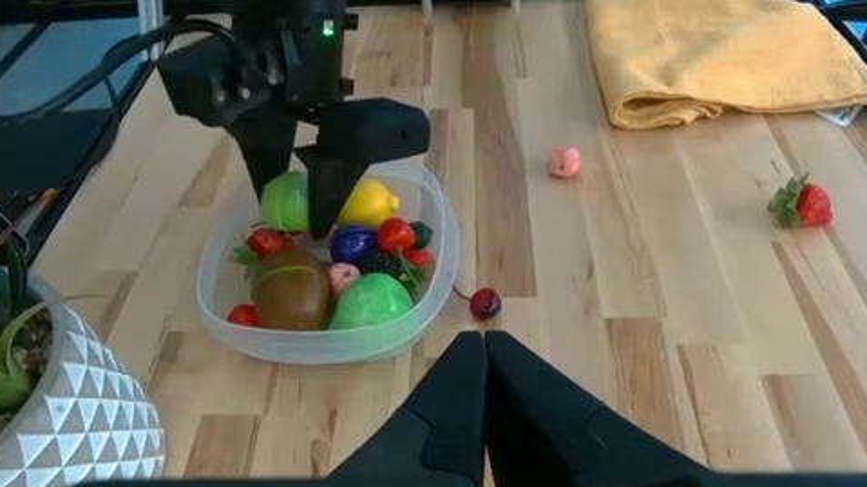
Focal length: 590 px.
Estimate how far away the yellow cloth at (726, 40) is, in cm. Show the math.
Physical span ~ 22.9 cm
Endpoints: (592, 55), (835, 29)
Span in the image = sqrt((835 - 592)**2 + (55 - 29)**2) = 244 px
Depth = focal length * physical span / span in the image = 590 * 22.9 / 244 = 55.4 cm
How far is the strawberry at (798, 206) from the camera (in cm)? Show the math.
Physical span ~ 3.7 cm
Endpoints: (796, 179), (801, 227)
Span in the image = sqrt((801 - 796)**2 + (227 - 179)**2) = 48 px
Depth = focal length * physical span / span in the image = 590 * 3.7 / 48 = 45.5 cm
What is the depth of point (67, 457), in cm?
26.4
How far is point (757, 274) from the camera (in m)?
0.41
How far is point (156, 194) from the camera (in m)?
0.51
